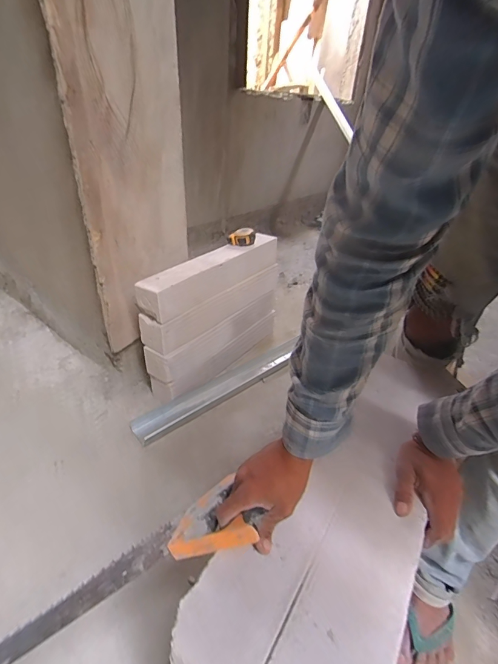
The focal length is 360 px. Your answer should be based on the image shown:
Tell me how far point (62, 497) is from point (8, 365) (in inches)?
25.59

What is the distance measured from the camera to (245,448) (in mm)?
1025

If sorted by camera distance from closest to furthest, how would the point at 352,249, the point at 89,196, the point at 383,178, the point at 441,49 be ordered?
the point at 441,49 → the point at 383,178 → the point at 352,249 → the point at 89,196

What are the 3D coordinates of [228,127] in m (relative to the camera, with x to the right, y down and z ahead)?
(-0.132, -1.295, 2.259)

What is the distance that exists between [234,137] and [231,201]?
0.398 meters

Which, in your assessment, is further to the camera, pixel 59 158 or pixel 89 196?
pixel 59 158

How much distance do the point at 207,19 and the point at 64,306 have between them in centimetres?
169.5

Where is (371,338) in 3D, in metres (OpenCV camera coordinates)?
(0.112, 0.006, 0.324)

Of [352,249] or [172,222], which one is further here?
[172,222]

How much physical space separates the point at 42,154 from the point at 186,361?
28.31 inches

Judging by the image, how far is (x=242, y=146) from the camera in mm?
2411

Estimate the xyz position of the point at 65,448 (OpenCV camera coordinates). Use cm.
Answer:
(-51.0, 32.2, 98.9)

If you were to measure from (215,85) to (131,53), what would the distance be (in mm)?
1480

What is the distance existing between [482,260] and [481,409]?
25.0 cm

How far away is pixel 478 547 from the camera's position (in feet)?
2.104

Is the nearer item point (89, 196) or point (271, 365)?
point (89, 196)

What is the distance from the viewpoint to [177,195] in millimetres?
1126

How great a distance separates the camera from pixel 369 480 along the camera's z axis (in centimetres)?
50.1

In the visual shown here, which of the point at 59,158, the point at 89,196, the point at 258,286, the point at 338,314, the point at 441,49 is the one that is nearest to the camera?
the point at 441,49

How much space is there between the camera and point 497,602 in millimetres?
714

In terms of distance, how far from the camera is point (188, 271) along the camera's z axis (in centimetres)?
105.0

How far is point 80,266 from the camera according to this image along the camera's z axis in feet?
3.752

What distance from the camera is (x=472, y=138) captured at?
0.191 meters
